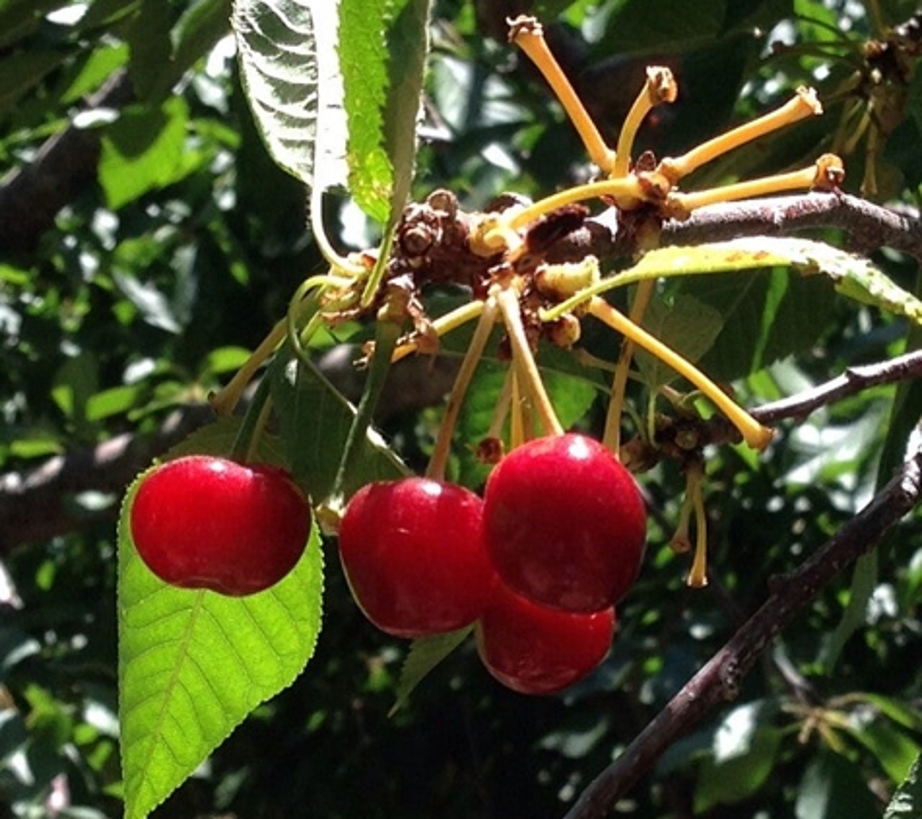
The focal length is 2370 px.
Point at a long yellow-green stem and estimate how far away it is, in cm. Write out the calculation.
Pixel: (686, 371)
Edges: (592, 297), (769, 441)
Apparent span = sqrt((769 - 592)^2 + (441 - 297)^2) = 228 px
Physical span ≈ 2.6 cm
Distance from the camera = focal length * physical span / apparent span = 2370 * 2.6 / 228 = 27.0 cm
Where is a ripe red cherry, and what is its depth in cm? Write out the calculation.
Pixel: (220, 524)
Edges: (131, 517), (309, 530)
Apparent span = sqrt((309 - 131)^2 + (530 - 517)^2) = 178 px
Physical span ≈ 2.0 cm
Distance from the camera = focal length * physical span / apparent span = 2370 * 2.0 / 178 = 26.6 cm
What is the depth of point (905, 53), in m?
0.391
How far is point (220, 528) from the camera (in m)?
0.265
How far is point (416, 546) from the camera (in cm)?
25.6
